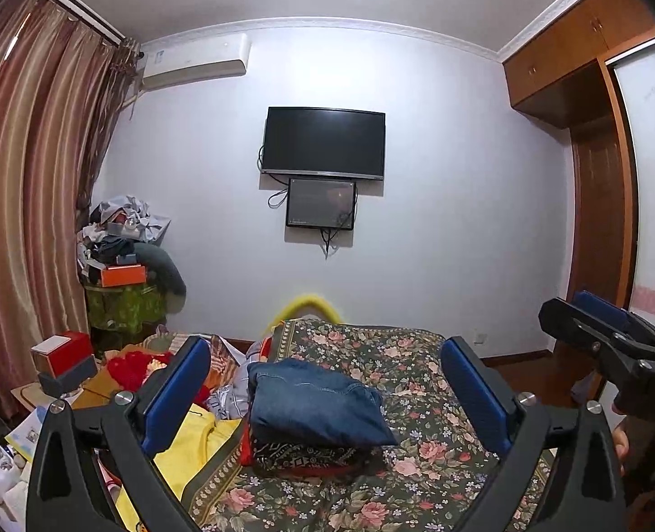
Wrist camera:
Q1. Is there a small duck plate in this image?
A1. no

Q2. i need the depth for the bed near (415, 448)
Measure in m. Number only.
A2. 0.5

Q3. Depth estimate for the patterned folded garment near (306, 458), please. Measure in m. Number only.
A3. 0.4

